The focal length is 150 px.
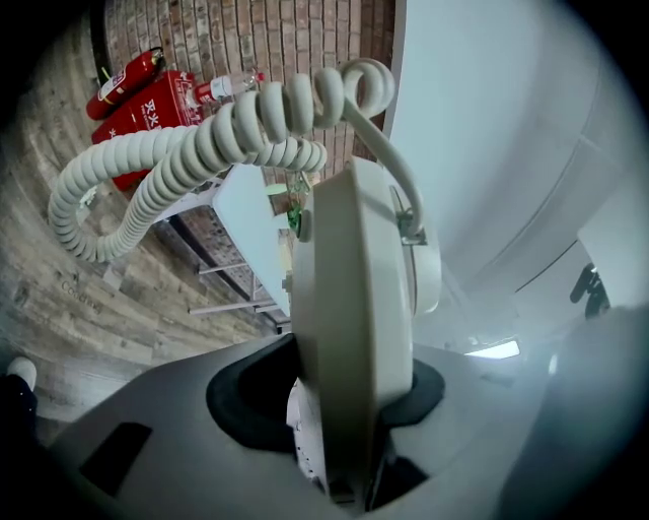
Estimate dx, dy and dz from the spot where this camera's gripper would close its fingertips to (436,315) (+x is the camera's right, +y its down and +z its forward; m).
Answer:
(1.596, 0.752, 1.707)

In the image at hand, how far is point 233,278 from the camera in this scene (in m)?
1.61

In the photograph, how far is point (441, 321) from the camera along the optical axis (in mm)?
1769

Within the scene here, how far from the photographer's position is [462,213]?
1.15 m

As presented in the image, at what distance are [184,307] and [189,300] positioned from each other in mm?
86

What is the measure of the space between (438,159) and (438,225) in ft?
2.37

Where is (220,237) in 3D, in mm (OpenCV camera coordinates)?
(-837, -175, 1109)

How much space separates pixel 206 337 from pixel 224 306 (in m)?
0.59

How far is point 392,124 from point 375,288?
923 millimetres

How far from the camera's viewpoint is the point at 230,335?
1.53 m

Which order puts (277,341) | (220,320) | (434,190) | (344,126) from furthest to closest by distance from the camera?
(220,320), (434,190), (344,126), (277,341)

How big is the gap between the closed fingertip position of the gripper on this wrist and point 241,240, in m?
0.44

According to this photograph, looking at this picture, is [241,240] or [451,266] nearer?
[241,240]

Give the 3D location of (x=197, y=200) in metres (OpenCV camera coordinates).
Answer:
(-0.392, -0.181, 0.381)

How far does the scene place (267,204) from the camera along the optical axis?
2.843 ft

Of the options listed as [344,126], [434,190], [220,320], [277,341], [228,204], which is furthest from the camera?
[220,320]

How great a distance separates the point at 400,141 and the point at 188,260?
177.5 centimetres

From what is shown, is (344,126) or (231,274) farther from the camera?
(231,274)

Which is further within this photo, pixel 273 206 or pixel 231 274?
pixel 231 274

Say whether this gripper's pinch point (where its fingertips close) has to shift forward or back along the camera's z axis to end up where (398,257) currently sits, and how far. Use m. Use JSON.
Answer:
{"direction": "back", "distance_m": 0.051}

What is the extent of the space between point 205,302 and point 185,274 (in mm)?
352

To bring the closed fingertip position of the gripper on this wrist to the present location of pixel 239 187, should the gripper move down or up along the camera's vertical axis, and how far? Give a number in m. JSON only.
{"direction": "up", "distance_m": 0.299}

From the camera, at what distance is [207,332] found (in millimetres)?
1167

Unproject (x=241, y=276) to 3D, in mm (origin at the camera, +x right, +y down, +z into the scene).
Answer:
(-920, 205, 1609)

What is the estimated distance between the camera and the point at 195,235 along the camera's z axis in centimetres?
102.7

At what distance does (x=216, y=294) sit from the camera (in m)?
1.44

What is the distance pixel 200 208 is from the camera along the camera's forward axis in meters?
0.87
